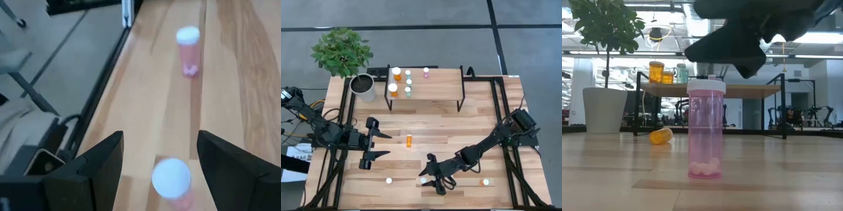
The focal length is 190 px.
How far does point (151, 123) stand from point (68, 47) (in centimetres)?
213.8

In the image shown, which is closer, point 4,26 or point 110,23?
point 110,23

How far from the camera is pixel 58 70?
73.57 inches

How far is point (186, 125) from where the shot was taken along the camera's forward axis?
218mm

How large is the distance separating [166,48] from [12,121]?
1.662ft

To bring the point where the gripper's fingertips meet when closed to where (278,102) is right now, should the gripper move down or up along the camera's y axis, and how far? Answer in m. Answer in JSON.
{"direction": "up", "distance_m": 0.022}

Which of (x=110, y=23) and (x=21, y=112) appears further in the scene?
(x=21, y=112)

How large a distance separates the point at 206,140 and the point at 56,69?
203.8 cm

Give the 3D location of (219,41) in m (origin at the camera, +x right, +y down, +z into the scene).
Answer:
(0.123, -0.098, 0.288)

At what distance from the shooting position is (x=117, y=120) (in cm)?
25.1

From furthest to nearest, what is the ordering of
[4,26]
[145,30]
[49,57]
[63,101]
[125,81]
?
[4,26] → [49,57] → [63,101] → [145,30] → [125,81]

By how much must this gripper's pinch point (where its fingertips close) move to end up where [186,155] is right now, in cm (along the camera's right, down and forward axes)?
(3.6, 3.3, 8.8)

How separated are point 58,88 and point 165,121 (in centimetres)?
165.6

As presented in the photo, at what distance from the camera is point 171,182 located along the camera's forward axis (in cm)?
12.6

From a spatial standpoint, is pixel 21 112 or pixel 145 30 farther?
pixel 21 112

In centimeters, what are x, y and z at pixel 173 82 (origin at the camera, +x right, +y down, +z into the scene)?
(4.7, -3.1, 26.3)

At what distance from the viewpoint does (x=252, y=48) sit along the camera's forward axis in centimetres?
26.1

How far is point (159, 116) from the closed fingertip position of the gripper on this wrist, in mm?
127

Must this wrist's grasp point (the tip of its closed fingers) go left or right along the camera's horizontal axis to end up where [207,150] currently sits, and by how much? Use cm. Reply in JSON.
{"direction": "right", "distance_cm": 2.0}

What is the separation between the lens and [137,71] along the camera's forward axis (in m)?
0.299

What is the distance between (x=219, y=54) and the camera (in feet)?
0.893

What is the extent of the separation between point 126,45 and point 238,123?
23.8 centimetres

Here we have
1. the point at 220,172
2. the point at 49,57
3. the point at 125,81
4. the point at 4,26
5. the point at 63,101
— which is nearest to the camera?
the point at 220,172

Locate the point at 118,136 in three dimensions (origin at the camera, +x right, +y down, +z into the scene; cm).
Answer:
(-1.1, 1.6, 9.4)

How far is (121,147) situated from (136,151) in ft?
0.407

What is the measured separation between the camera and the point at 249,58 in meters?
0.252

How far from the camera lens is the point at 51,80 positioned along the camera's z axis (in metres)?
1.803
